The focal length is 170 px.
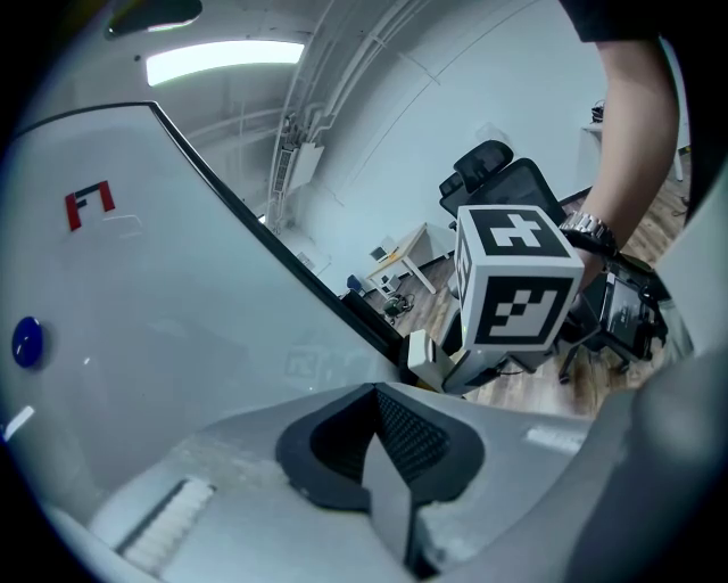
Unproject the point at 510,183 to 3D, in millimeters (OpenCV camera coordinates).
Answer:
(625, -506, 560)

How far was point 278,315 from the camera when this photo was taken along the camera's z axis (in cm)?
13.4

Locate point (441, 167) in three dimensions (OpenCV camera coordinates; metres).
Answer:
(0.934, -1.685, 1.846)

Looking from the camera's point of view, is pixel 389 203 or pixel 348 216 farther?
pixel 348 216

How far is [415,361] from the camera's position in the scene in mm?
182

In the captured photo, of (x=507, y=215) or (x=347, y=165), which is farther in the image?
(x=347, y=165)

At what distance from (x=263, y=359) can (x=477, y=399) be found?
1255 millimetres

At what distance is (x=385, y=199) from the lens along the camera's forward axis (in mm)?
2597

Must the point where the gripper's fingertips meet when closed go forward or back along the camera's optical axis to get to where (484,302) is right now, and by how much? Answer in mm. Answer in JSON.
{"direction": "back", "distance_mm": 26}

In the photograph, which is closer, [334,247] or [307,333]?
[307,333]

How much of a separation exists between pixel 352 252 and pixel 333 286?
48.04 inches

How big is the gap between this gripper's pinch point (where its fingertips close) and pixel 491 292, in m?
0.09

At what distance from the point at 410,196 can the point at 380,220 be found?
725mm

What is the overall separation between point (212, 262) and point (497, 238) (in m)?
0.20

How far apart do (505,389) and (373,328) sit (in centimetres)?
115.0

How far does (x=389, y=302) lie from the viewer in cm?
272.2

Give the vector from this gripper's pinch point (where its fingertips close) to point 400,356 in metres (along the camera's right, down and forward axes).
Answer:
(0.029, 0.020, 0.091)

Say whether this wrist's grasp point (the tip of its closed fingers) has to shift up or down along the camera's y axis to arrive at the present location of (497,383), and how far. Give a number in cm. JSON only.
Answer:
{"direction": "down", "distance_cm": 49.9}

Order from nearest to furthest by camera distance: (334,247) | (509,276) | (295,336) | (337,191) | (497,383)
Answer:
(509,276) < (295,336) < (497,383) < (337,191) < (334,247)

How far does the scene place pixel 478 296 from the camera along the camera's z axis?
83 mm

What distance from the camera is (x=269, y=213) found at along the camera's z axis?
10.060 feet

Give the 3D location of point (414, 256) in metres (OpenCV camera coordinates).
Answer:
(0.834, -0.753, 3.140)

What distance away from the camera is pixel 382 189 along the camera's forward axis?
2482 millimetres

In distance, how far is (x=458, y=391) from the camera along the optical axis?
17.1 centimetres

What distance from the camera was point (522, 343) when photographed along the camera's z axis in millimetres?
91

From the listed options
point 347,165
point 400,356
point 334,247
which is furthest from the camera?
point 334,247

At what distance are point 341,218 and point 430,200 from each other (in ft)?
5.96
